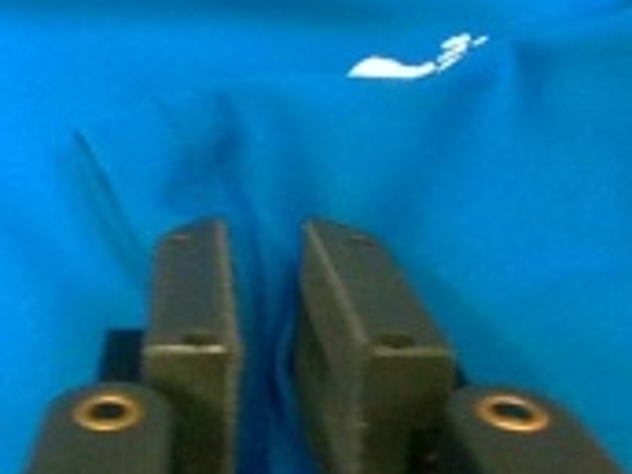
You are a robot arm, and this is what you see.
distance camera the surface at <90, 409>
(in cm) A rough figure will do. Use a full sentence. From the viewpoint of this photo, the surface at <90, 409> is 7 centimetres away.
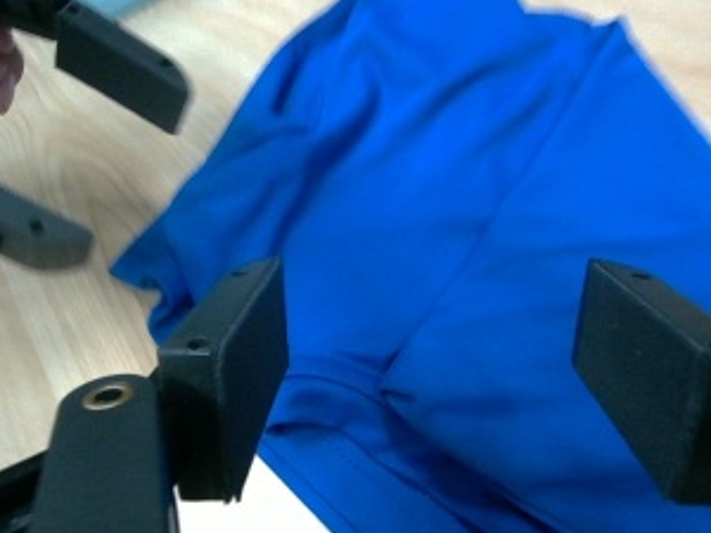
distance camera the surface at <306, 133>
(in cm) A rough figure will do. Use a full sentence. From the viewpoint of this photo, the surface at <306, 133> is 22 centimetres away.
